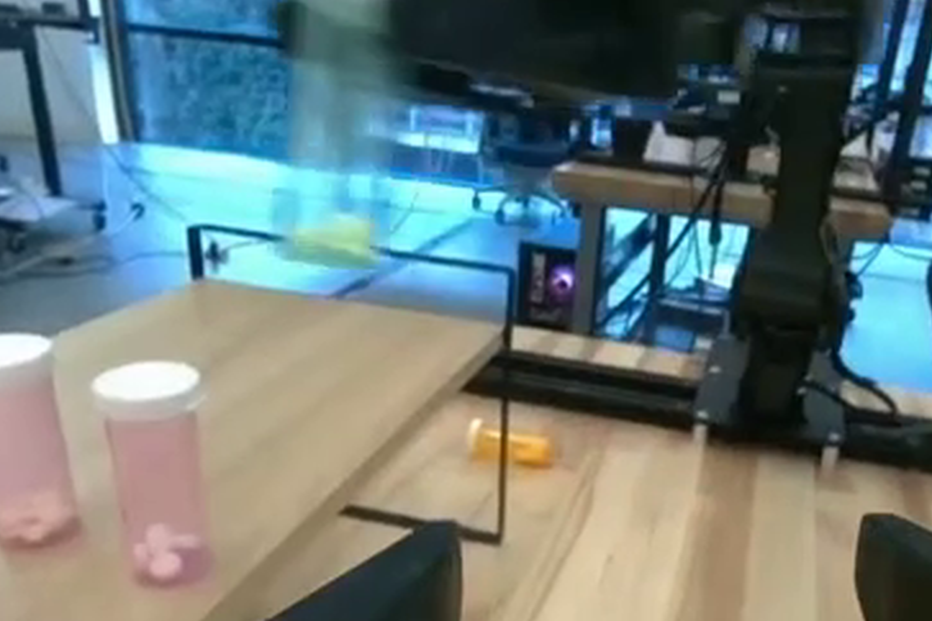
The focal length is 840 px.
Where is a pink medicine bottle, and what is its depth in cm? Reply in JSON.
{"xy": [150, 391], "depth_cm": 22.7}
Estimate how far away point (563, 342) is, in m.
0.878
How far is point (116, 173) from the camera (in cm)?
413.0
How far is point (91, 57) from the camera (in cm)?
380.7
